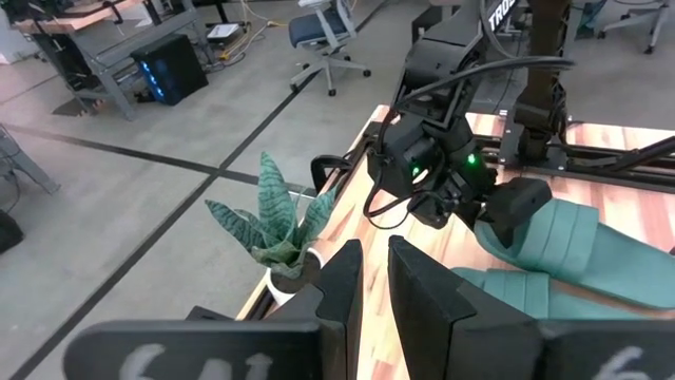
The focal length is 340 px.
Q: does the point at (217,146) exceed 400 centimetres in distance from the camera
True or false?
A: false
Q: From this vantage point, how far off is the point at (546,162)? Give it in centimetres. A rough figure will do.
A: The camera is 68 centimetres from the point at (546,162).
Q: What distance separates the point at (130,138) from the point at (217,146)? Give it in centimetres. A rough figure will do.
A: They're about 90 centimetres apart.
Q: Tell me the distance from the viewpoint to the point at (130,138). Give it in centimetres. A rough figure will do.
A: Its depth is about 282 centimetres.
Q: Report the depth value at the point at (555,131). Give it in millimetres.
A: About 635 millimetres.
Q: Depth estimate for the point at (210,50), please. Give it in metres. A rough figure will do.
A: Close to 3.57 metres.
